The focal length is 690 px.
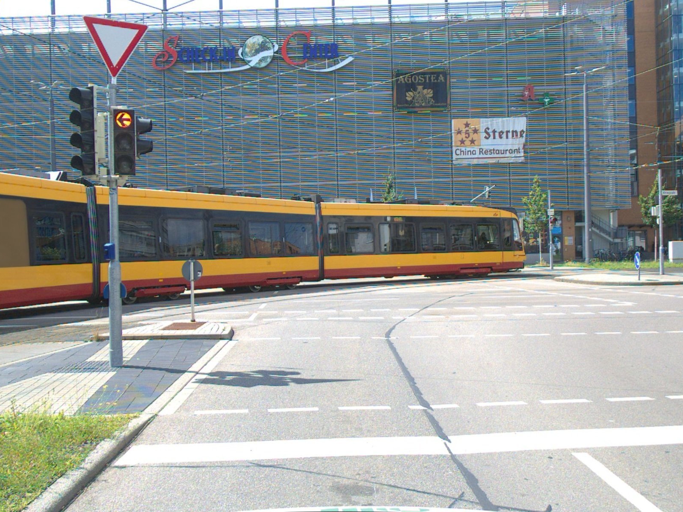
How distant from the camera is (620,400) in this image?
7.01 m

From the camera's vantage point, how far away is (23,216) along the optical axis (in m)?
16.6

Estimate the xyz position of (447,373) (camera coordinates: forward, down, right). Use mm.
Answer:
(8483, 1379, 1305)

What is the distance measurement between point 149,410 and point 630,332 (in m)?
9.15

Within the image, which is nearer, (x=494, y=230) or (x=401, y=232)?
(x=401, y=232)

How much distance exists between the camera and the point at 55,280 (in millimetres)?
17500

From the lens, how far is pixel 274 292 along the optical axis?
2423 centimetres

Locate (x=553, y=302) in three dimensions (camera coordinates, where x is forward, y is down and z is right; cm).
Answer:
(1798, 116, 553)

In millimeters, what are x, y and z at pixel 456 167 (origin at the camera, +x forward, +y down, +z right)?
(64557, -7965, 10777)

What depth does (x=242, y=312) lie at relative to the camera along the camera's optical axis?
16.5 meters

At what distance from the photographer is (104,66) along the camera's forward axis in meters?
8.83

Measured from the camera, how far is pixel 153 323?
13.8m

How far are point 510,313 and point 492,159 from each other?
50.7 meters

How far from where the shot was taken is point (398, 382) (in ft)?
26.5

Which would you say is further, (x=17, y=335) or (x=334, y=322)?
(x=334, y=322)

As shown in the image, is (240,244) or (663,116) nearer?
(240,244)

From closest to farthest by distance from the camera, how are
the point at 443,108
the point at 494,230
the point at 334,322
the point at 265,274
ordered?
the point at 334,322 → the point at 265,274 → the point at 494,230 → the point at 443,108

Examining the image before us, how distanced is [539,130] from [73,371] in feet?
202

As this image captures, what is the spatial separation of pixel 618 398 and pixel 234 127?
198 ft

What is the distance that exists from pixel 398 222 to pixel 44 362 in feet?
72.7

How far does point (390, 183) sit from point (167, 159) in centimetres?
2120

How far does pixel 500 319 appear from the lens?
1443cm

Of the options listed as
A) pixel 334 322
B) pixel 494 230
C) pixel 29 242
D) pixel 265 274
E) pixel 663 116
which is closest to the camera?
pixel 334 322
